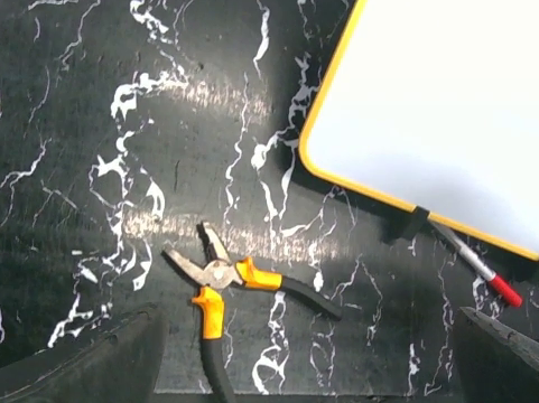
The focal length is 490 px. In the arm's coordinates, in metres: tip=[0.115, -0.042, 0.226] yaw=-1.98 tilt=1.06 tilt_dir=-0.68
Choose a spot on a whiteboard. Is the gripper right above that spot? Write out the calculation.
Whiteboard: pixel (512, 95)
Where the gripper would land: (178, 314)
Offset right in the picture: about 0.241 m
Offset up in the picture: about 0.174 m
Picture right, in the arm's axes = (cos(yaw), sin(yaw)) = (cos(-1.98), sin(-1.98)) = (-0.398, -0.917)
Picture up, in the arm's axes = (-sin(yaw), cos(yaw)) = (0.917, -0.398)
Move = offset right * picture right + offset up * picture up = 0.241 * (-0.398, -0.917) + 0.174 * (0.917, -0.398) = (0.064, -0.290) m
New position = tip + move = (0.115, -0.042) + (0.064, -0.290) = (0.179, -0.332) m
Length of the move = sqrt(0.064^2 + (-0.290)^2) = 0.297 m
Lined up (within 0.02 m)? 0.297 >= 0.02, so no
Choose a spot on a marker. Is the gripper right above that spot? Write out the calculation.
Marker: pixel (456, 242)
Where the gripper would land: (178, 314)
Offset right in the picture: about 0.249 m
Offset up in the picture: about 0.067 m
Picture right, in the arm's axes = (cos(yaw), sin(yaw)) = (cos(-1.98), sin(-1.98)) = (-0.398, -0.917)
Picture up, in the arm's axes = (-sin(yaw), cos(yaw)) = (0.917, -0.398)
Move = offset right * picture right + offset up * picture up = 0.249 * (-0.398, -0.917) + 0.067 * (0.917, -0.398) = (-0.038, -0.255) m
New position = tip + move = (0.115, -0.042) + (-0.038, -0.255) = (0.077, -0.297) m
Length of the move = sqrt((-0.038)^2 + (-0.255)^2) = 0.258 m
Lined up (within 0.02 m)? 0.258 >= 0.02, so no
